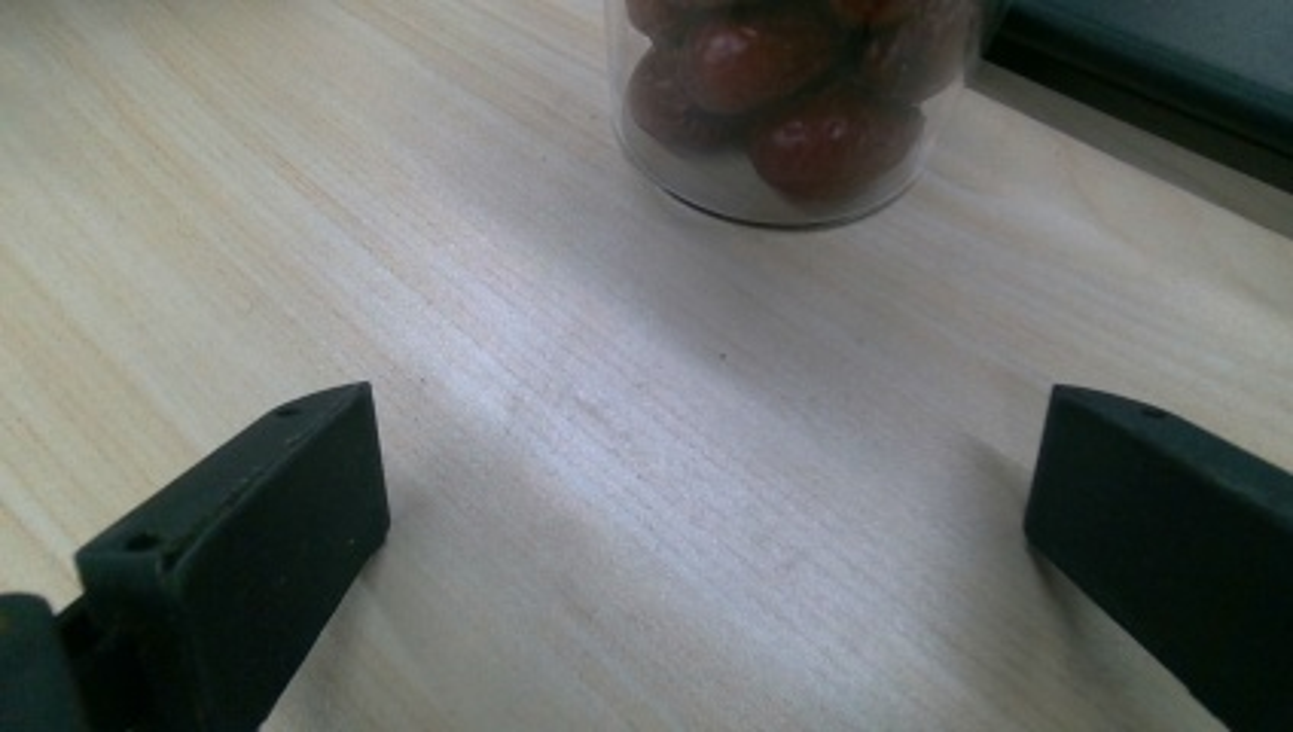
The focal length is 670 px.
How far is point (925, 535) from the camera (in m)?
0.096
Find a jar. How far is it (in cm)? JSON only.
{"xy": [782, 96], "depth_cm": 9.8}
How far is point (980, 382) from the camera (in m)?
0.107
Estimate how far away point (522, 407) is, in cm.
10.5
